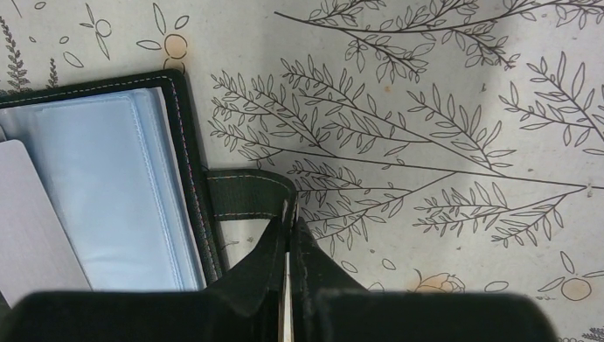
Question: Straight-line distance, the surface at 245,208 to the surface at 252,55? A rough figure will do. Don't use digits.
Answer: six centimetres

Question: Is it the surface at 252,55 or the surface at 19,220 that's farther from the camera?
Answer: the surface at 19,220

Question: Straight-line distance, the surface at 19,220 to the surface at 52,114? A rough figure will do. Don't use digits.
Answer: five centimetres

